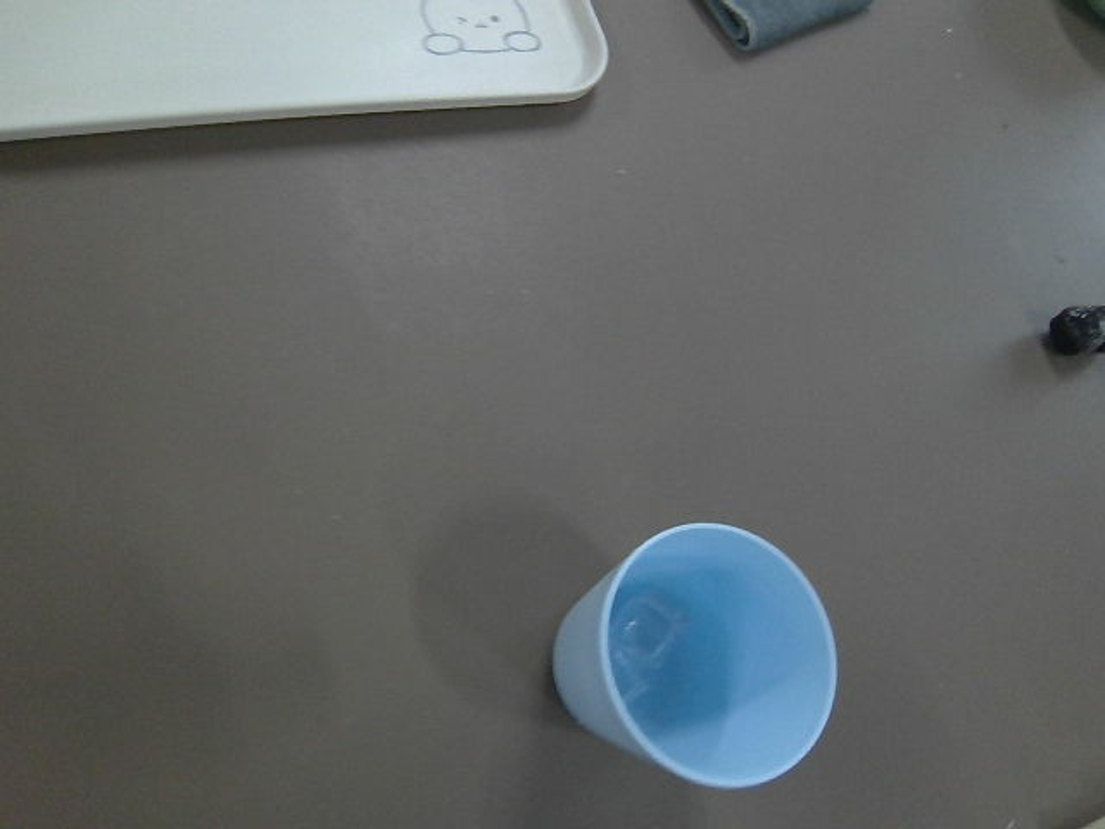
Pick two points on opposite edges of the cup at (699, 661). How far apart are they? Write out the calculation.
True span ~ 7.4 cm
Edges: (650, 760), (761, 539)
Span in the image = sqrt((761 - 650)**2 + (760 - 539)**2) = 247 px
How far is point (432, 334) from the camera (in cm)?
33.3
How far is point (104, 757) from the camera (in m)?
0.252
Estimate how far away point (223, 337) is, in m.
0.306
